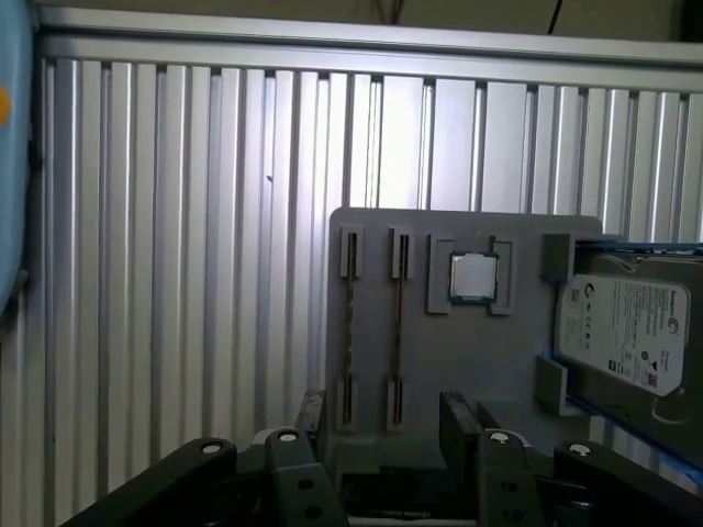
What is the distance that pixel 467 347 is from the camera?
0.326 metres

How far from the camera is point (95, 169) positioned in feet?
1.040

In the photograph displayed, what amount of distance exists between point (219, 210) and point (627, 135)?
316mm

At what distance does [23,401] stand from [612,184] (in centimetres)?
47.9

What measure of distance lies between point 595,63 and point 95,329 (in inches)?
16.87

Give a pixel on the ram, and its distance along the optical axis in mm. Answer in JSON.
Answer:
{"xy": [348, 331], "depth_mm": 320}

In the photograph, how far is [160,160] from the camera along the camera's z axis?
0.319 m

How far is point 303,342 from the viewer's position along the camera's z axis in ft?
1.080

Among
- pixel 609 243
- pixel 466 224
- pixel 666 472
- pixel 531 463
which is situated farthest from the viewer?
pixel 666 472

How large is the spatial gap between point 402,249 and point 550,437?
18.9 cm

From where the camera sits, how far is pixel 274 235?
324mm

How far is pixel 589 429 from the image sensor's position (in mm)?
337

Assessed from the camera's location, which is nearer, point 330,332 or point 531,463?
point 531,463

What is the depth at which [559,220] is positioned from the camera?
1.062 ft

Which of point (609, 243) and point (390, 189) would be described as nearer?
point (609, 243)

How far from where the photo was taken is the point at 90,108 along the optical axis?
0.314 metres

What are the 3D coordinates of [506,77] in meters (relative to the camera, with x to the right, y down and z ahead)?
(0.116, -0.144, 0.323)

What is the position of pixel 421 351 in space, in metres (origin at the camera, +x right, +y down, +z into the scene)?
(0.052, 0.062, 0.325)
